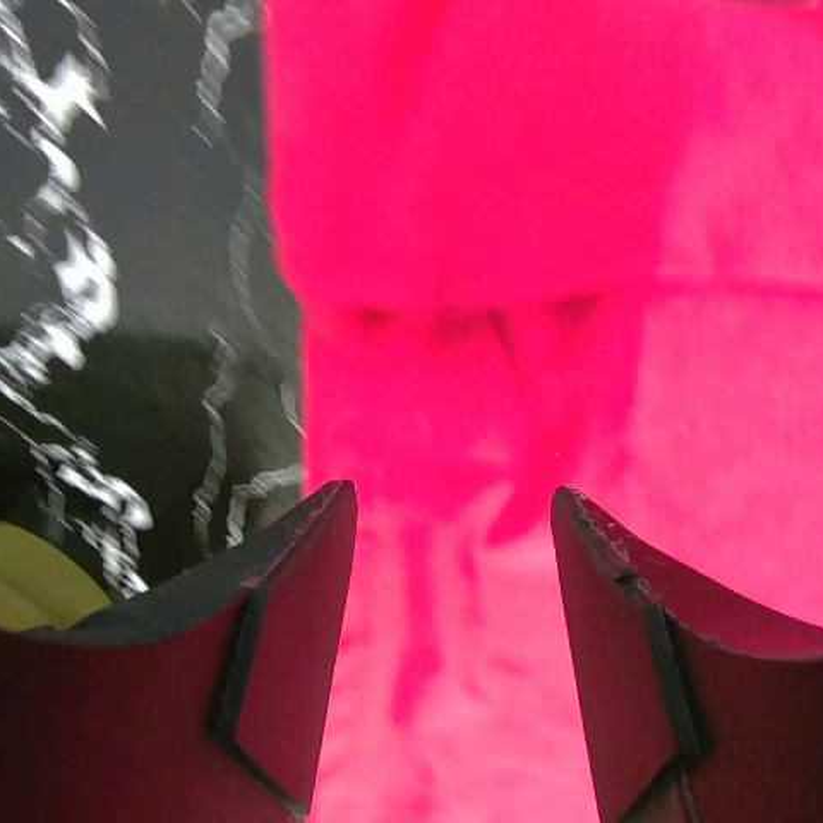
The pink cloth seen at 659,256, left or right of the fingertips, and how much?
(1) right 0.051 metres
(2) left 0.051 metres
1
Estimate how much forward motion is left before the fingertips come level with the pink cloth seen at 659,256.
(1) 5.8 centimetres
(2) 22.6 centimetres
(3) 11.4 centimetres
1
